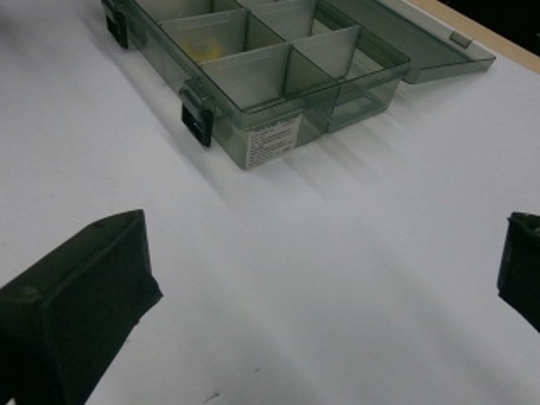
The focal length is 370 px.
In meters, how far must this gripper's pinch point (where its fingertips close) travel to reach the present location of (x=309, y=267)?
0.070

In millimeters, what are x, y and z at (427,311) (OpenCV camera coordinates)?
(74, 51, 168)

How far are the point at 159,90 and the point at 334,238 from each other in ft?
0.507

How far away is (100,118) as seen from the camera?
0.225m

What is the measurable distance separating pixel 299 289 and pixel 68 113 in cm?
17.3

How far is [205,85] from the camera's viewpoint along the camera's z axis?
19.6 centimetres

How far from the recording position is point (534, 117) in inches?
11.00

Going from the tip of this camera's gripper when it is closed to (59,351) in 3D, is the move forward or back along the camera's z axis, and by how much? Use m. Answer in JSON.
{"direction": "back", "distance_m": 0.050}

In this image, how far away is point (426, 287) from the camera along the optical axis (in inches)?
6.91

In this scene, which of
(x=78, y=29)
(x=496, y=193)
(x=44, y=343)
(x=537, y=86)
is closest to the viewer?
(x=44, y=343)

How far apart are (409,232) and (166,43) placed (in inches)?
6.97

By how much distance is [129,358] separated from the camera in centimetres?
14.4

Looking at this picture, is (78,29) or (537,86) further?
(537,86)

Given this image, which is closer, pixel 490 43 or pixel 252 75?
pixel 252 75

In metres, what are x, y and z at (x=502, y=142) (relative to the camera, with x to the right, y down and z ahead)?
(0.168, -0.043, 0.254)

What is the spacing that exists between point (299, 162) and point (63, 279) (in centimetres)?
16.9

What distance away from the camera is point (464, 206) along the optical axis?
0.212 meters

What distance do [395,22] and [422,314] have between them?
0.998 feet

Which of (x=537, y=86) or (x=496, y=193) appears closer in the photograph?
(x=496, y=193)

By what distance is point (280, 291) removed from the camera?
16.7 centimetres

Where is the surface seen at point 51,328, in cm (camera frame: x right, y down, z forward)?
(-3.4, 2.0, 5.9)

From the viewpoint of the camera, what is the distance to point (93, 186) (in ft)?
0.637

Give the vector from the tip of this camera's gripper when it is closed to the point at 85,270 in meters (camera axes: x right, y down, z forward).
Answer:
(-0.049, 0.006, -0.044)

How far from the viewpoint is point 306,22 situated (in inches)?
11.30

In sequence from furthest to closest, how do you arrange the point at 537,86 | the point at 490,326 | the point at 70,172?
the point at 537,86 → the point at 70,172 → the point at 490,326

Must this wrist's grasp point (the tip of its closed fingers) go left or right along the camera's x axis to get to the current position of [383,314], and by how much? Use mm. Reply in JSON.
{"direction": "right", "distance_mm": 36}

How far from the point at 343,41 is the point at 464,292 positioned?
18.1 centimetres
